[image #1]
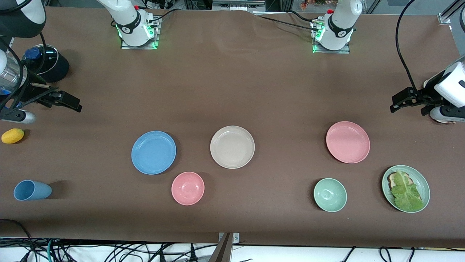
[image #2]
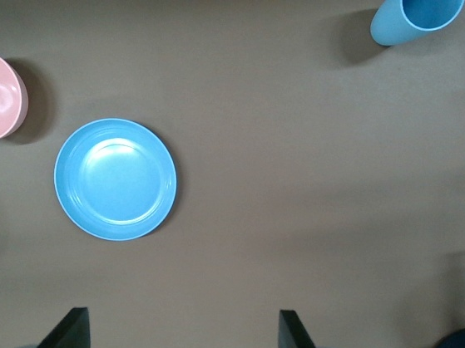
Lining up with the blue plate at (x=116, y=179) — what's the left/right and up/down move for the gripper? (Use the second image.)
13.8 centimeters left / 5.2 centimeters up

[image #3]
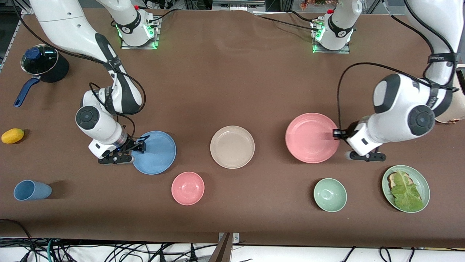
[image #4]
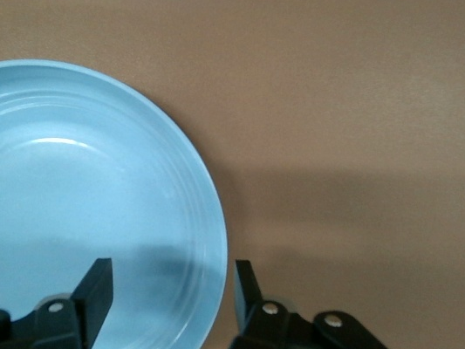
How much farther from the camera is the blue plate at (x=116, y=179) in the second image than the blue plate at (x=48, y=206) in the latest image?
34.5 centimeters

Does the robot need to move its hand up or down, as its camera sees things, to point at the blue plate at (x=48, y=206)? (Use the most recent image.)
up

